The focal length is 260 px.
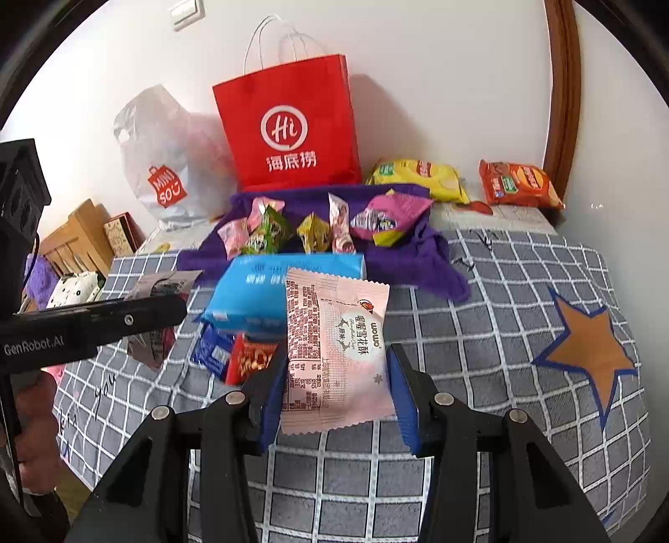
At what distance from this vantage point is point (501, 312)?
9.83 inches

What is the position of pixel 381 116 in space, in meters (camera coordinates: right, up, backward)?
(0.085, 0.341, -0.437)

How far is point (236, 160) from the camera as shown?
42.5cm

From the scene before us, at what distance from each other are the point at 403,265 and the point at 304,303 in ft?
0.603

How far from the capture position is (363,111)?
43.5 cm

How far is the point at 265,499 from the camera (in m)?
0.152

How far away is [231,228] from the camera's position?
378 mm

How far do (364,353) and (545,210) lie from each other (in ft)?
1.948

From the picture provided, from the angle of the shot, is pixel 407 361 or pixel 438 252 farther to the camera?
pixel 438 252

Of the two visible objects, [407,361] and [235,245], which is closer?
[407,361]

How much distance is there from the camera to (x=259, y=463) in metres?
0.174

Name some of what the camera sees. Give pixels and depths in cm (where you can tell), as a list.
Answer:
- red packet (251,361): 22.7 cm
- pink snack packet (335,351): 10.9 cm
- orange chip bag (519,184): 40.1 cm
- wooden rack (71,242)
- dark blue packet (213,353): 24.8 cm
- yellow chip bag (422,176): 43.1 cm

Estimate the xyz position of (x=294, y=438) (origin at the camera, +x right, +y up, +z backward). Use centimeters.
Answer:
(-3.9, -13.2, -18.9)

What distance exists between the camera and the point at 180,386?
0.754 feet

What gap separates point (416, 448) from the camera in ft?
0.208

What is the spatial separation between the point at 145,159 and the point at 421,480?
637 millimetres

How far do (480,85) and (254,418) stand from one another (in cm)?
61.0
